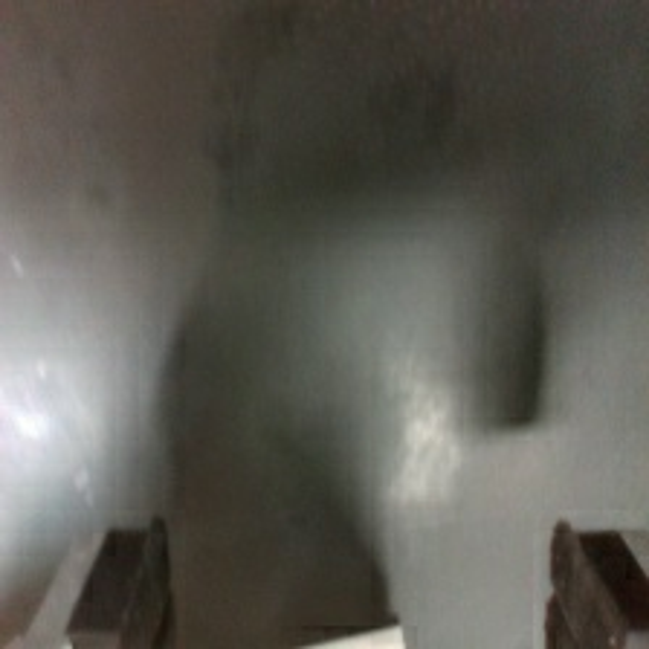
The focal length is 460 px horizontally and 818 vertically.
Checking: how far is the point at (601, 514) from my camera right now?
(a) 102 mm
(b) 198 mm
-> a
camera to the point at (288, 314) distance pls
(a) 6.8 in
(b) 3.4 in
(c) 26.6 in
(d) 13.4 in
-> b
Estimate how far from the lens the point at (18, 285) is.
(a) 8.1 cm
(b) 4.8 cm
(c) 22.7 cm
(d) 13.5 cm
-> a
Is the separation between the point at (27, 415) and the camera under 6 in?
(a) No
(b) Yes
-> b
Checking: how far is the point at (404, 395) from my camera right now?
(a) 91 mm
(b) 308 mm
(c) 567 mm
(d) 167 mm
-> a
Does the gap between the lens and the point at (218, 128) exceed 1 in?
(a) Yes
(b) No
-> a
